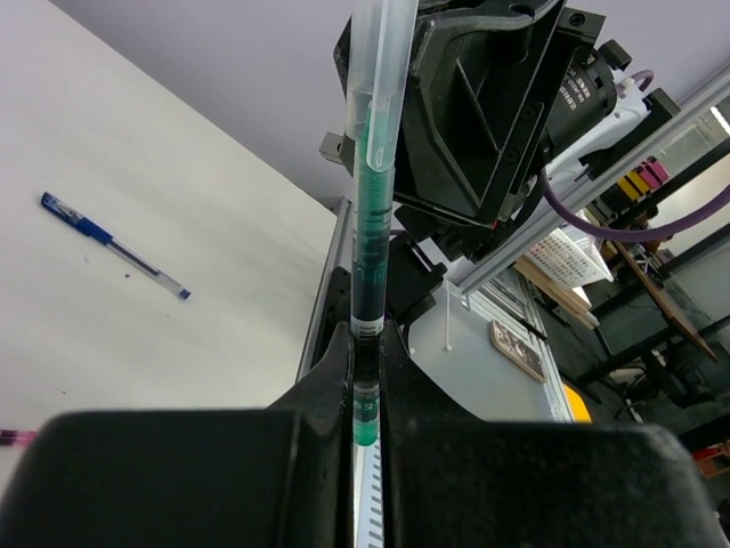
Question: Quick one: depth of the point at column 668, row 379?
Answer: 3.646 metres

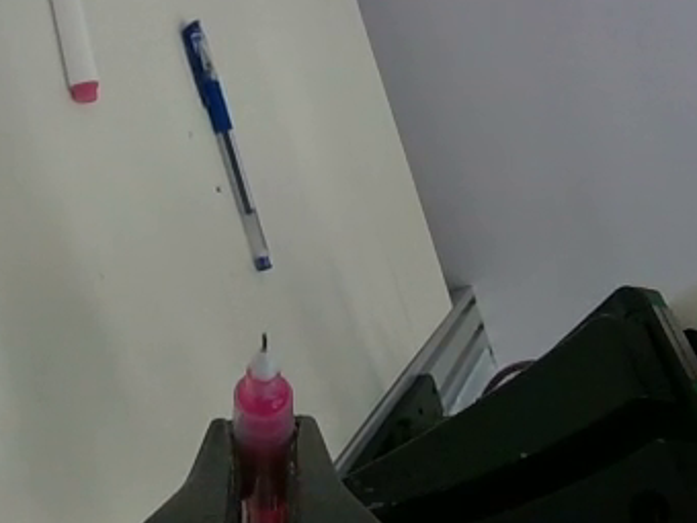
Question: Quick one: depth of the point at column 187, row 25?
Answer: 0.472 metres

